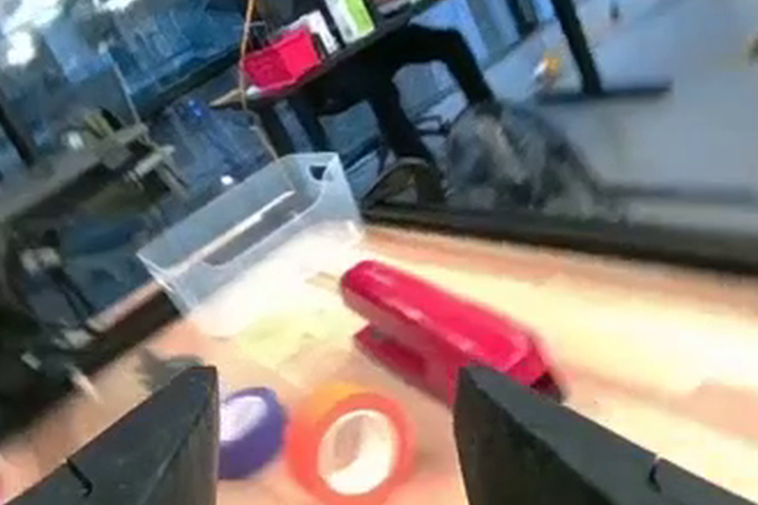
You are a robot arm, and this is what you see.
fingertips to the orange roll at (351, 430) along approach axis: 0.22 meters
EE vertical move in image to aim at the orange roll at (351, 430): Down
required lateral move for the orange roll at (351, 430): Right
